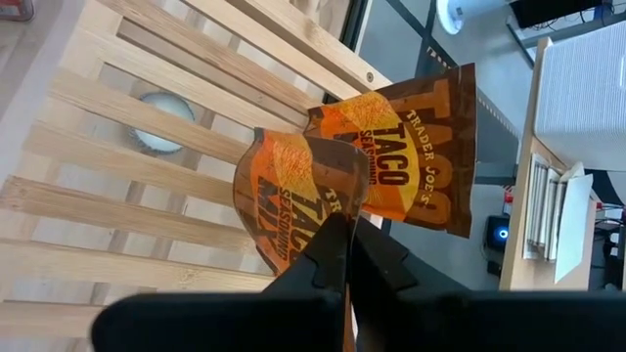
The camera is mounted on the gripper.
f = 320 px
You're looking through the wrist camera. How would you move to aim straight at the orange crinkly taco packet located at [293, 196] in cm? Left: 1.7 cm, then up: 0.1 cm.
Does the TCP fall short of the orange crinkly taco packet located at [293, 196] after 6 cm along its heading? No.
